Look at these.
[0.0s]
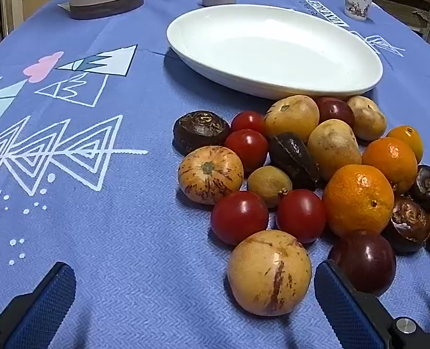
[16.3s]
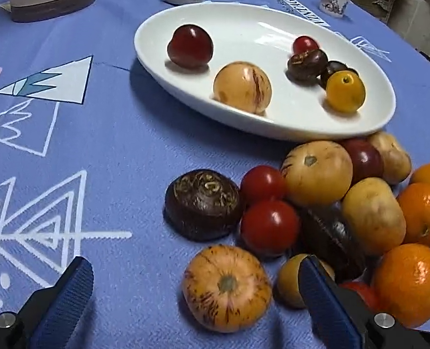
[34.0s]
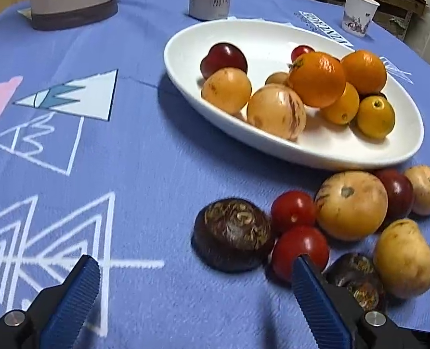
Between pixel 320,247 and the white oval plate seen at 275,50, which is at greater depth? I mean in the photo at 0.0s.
The white oval plate seen at 275,50.
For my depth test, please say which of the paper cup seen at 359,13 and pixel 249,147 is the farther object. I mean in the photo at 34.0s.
The paper cup seen at 359,13.
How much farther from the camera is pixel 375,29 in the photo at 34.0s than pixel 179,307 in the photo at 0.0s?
0.439 m.
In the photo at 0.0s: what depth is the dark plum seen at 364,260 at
Approximately 0.131 m.
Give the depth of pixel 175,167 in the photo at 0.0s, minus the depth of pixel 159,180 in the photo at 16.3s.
0.032 m.
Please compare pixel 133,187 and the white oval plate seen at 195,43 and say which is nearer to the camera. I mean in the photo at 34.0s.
Pixel 133,187.
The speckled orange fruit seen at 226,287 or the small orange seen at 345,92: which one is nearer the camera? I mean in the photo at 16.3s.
The speckled orange fruit.
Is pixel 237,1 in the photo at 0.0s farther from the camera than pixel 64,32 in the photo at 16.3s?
Yep.
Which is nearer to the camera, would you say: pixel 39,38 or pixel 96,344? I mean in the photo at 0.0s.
Pixel 96,344.
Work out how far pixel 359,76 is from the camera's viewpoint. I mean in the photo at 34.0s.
Approximately 0.229 m.
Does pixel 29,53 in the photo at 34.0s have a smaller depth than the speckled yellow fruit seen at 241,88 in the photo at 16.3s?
Nope.
